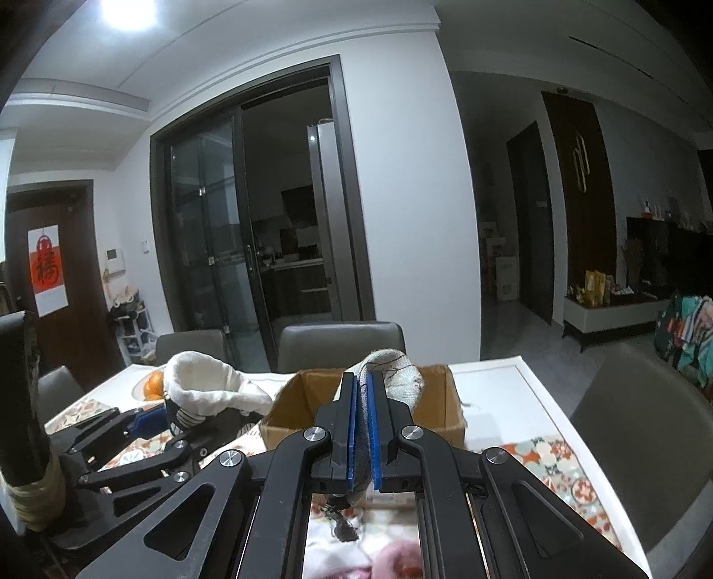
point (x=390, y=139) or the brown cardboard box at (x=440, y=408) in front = the brown cardboard box at (x=440, y=408)
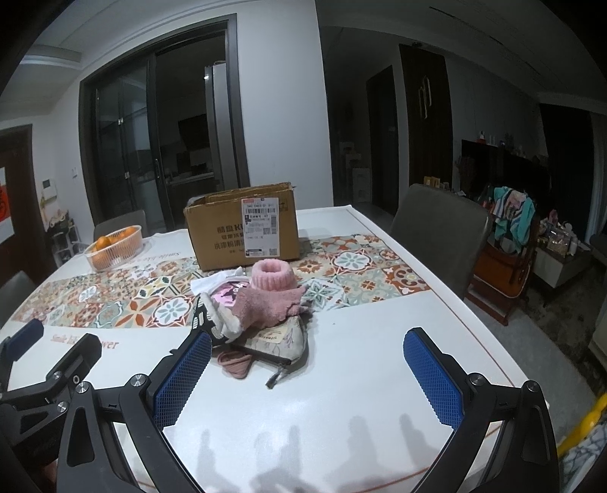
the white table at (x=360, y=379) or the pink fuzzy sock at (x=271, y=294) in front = the white table
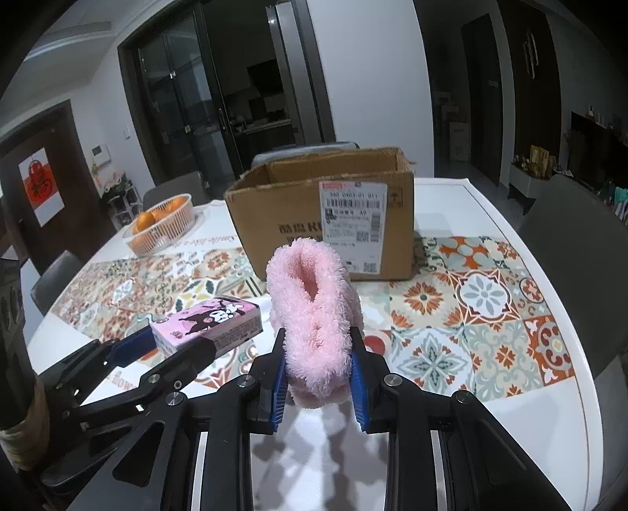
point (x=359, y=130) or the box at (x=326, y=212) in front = the box at (x=326, y=212)
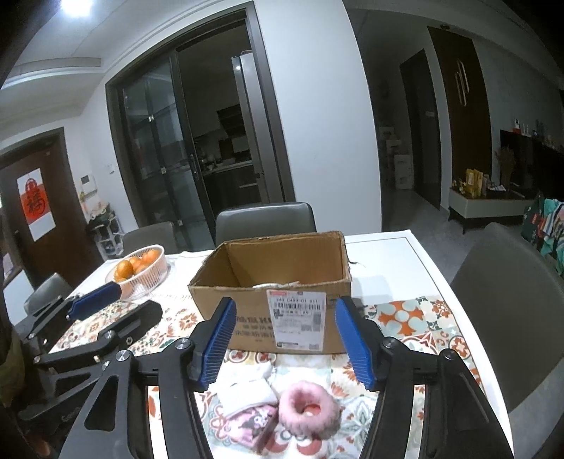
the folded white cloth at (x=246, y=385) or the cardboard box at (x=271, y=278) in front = the folded white cloth
